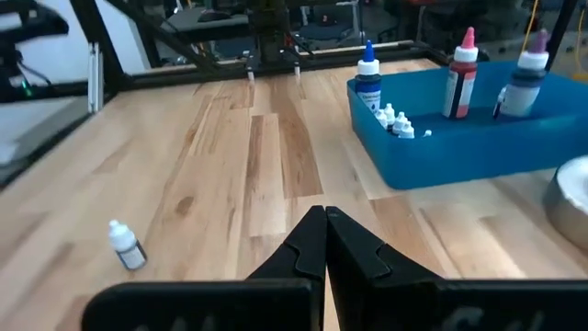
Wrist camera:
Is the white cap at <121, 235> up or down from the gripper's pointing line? In the end effector's frame, pointing straight at the white cap at <121, 235> requires the gripper to move down.
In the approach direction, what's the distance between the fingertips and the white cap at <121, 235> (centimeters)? 11.3 cm or so.
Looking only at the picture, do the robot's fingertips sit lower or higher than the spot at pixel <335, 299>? In the picture, the robot's fingertips appear higher than the spot at pixel <335, 299>.
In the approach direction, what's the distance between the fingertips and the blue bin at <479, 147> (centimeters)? 18.4 cm or so.
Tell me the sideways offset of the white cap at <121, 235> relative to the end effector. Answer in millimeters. About 157 mm to the left.
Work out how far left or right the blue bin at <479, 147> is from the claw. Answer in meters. Roughly 0.167 m to the right for the blue bin at <479, 147>.
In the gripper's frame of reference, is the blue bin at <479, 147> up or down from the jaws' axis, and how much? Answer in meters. The gripper's vertical error to the blue bin at <479, 147>, expressed in its own frame, is 0.029 m down.
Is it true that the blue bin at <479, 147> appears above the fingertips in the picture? Yes.
